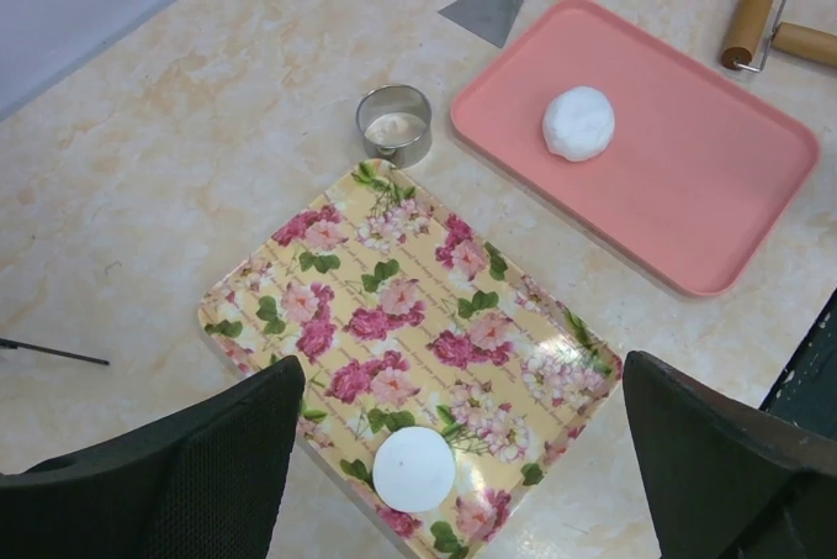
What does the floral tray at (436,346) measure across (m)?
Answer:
Approximately 0.299 meters.
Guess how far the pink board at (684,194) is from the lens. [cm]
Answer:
Depth: 49.0 centimeters.
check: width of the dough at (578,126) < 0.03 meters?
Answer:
No
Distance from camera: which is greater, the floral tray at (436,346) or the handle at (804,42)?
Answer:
The handle sits farther back.
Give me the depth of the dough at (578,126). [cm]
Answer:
47.6 centimeters or so.
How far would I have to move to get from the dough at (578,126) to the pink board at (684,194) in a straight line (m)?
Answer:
Close to 0.117 meters.
